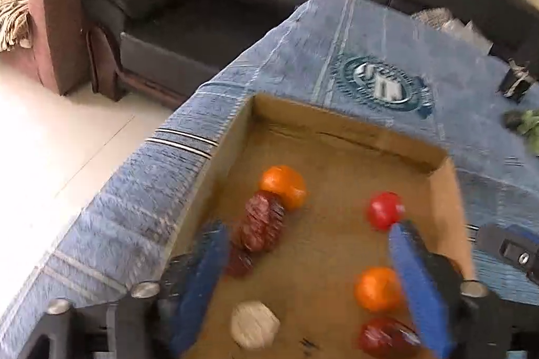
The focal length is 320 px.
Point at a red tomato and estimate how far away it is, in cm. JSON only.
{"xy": [385, 210], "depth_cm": 25.3}
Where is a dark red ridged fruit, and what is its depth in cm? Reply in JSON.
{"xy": [260, 221], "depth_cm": 21.0}
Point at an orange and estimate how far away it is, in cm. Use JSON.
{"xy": [377, 289], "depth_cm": 19.7}
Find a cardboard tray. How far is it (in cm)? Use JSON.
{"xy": [438, 161], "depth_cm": 31.1}
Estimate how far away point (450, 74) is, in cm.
53.3
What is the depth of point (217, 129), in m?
0.292
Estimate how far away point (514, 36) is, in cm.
118.3
